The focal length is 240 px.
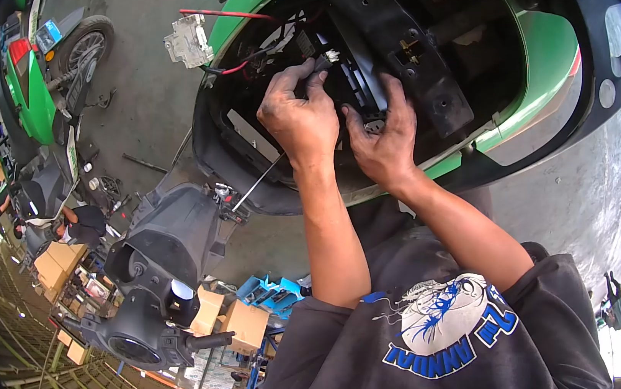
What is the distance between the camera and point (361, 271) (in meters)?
0.314

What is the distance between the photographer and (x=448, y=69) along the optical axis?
0.198 metres

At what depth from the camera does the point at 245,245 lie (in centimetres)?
175.1

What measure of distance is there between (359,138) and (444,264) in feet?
0.850

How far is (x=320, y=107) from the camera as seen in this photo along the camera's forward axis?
24.4 cm

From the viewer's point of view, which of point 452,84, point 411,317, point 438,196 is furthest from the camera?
point 438,196

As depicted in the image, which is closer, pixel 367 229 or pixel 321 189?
pixel 321 189

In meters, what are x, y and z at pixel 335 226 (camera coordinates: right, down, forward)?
(0.030, 0.038, 0.285)

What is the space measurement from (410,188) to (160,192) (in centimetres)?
102.4

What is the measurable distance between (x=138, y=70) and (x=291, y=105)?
1419 millimetres

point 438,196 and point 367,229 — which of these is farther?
point 367,229

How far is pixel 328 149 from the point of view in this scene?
25.5cm

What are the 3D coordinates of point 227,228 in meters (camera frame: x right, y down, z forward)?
(-0.382, 0.158, 1.045)

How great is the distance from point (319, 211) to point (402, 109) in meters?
0.148

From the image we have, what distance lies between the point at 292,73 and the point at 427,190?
203 millimetres

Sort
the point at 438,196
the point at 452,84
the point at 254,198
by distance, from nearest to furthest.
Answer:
the point at 452,84
the point at 438,196
the point at 254,198

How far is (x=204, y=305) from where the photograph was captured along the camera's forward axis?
1.948m

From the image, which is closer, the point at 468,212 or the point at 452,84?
the point at 452,84

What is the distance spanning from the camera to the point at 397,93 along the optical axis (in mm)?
227

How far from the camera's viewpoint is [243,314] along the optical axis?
215.1 centimetres

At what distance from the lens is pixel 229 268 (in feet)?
6.376

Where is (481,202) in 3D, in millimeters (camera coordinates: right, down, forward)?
(354, 17, 398)

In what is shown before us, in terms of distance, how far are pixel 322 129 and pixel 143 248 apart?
29.56 inches
